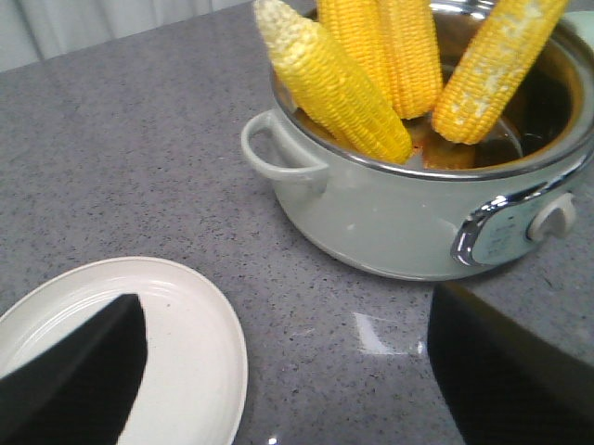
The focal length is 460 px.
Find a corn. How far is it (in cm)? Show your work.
Position in the image: (510, 39)
Edges: (468, 45), (522, 79)
Apparent size = √((522 - 468)² + (79 - 45)²) = 64 px
Real size ≈ 4.8 cm
Depth = focal length × real size / apparent size = 460 × 4.8 / 64 = 34.5 cm
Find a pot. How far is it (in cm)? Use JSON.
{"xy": [406, 222], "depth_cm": 29.9}
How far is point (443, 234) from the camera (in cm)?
30.1
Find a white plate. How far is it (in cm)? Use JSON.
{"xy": [190, 399], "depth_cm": 31.4}
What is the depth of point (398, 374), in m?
0.331
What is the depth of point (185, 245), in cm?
40.9
